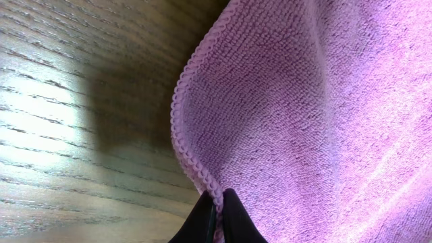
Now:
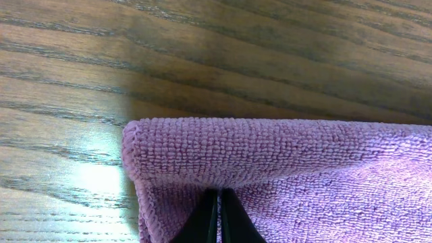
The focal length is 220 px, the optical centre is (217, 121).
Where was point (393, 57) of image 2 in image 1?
out of view
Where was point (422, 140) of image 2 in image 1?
out of view
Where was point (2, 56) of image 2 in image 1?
out of view
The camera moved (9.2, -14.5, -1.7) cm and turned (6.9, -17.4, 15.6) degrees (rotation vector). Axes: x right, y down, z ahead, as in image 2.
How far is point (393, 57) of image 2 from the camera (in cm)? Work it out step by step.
In image 1: out of view, so can't triangulate
Estimated depth ≈ 9.8 cm
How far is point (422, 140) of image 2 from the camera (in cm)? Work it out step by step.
In image 1: out of view, so can't triangulate
Estimated depth ≈ 9.1 cm
